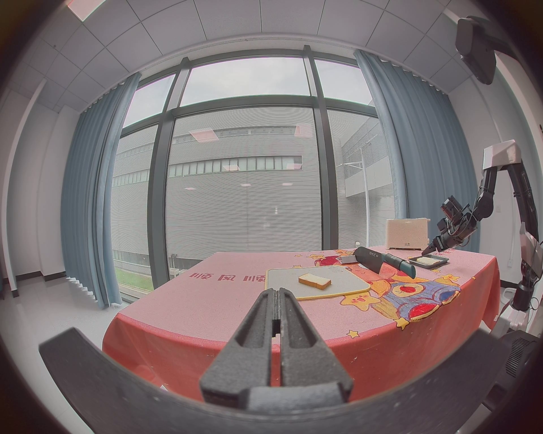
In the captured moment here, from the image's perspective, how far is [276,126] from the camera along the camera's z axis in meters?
1.182

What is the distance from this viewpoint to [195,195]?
119.0 centimetres

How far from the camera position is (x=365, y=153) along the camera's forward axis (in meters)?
1.077

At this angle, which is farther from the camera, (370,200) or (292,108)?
(292,108)

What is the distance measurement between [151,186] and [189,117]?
2.563 feet

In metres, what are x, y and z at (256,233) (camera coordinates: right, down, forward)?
(-0.117, 0.134, 1.183)

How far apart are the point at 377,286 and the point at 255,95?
160.6 centimetres

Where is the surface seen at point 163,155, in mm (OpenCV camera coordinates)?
(-1006, -572, 1124)

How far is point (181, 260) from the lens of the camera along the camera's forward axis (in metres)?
1.193

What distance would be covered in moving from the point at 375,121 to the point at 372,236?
42.99 inches

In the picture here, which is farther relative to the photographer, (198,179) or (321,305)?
(198,179)

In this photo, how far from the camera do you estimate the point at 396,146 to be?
35.44 inches

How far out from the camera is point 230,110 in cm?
117.3

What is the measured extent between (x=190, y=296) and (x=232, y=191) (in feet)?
3.259

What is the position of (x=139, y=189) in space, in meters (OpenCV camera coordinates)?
(-1.323, -0.281, 1.158)

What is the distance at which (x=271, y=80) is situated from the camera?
45.50 inches

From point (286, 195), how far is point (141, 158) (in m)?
1.526

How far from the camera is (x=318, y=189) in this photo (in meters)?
1.181

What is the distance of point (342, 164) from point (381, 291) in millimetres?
1068

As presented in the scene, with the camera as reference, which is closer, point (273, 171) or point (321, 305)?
point (321, 305)

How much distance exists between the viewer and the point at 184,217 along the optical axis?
1192 millimetres
